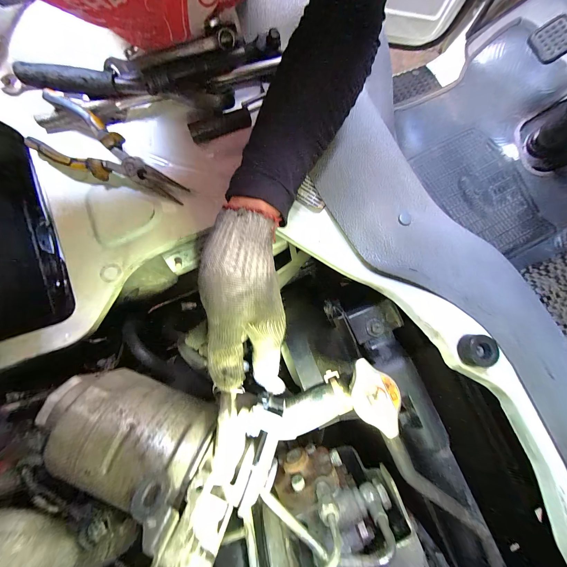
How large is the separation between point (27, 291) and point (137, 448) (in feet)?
1.17

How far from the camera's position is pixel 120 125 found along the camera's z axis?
321mm

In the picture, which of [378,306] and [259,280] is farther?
[378,306]

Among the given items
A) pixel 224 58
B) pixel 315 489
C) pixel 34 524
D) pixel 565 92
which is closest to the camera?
pixel 34 524

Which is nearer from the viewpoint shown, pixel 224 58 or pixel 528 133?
pixel 224 58

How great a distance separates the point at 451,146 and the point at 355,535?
760 millimetres

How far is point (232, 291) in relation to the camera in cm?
17.1

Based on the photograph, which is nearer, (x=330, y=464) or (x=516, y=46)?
(x=330, y=464)

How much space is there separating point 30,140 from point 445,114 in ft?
2.66

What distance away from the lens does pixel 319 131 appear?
277 mm

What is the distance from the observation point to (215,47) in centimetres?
30.7

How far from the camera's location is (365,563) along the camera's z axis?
0.621 ft

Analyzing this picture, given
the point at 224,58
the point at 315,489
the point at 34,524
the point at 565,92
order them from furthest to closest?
1. the point at 565,92
2. the point at 224,58
3. the point at 315,489
4. the point at 34,524

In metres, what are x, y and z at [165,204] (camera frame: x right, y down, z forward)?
(-0.135, -0.090, 0.282)

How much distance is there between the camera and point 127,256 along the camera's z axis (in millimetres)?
284

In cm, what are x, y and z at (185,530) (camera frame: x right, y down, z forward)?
(-5.9, 14.8, 14.7)

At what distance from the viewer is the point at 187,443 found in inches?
7.06

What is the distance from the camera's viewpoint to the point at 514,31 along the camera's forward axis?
0.57 metres

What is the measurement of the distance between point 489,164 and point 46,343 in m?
0.85

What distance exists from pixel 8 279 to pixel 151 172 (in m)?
0.27

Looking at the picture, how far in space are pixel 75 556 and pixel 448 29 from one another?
1.16 meters

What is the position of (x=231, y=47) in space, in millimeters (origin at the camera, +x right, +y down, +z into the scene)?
(-66, -296, 309)

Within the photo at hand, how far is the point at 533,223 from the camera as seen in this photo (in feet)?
1.82
